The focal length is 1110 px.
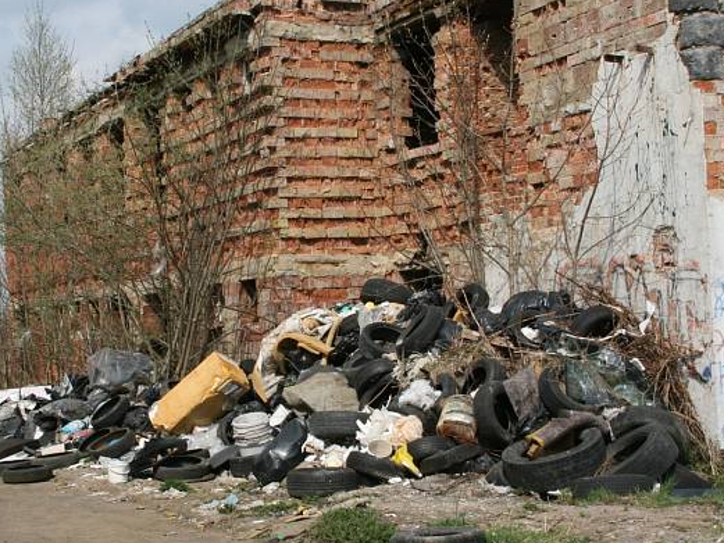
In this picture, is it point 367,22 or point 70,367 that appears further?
point 70,367

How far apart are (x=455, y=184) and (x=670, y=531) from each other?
7399 mm

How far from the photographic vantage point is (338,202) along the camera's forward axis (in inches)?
627

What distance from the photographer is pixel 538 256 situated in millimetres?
12515

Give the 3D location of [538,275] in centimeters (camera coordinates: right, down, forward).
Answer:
(197, 5, 1250)

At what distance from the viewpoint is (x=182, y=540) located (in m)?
8.25

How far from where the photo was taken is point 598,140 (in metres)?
11.7

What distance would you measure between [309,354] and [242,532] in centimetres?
511

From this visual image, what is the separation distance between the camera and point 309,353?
13.5 metres

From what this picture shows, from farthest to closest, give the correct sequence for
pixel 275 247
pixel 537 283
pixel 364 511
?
pixel 275 247 → pixel 537 283 → pixel 364 511

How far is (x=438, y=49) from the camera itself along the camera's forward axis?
14488 mm

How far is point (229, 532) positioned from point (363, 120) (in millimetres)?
8692

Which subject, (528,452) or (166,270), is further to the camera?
(166,270)

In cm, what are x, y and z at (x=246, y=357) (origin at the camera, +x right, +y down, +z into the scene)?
(-167, 124, 1601)

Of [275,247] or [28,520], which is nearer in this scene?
[28,520]

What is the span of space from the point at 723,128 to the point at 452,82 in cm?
437

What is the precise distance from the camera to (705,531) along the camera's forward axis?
736 cm

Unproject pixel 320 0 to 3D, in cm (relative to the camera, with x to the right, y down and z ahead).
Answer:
(-60, -387, 1583)

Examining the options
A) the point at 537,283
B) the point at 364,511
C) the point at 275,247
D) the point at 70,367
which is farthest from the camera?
the point at 70,367

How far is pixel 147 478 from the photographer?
1136 cm

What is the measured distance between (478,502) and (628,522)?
1.47 meters

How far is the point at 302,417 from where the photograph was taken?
11.9 m

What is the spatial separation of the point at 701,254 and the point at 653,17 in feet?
7.94
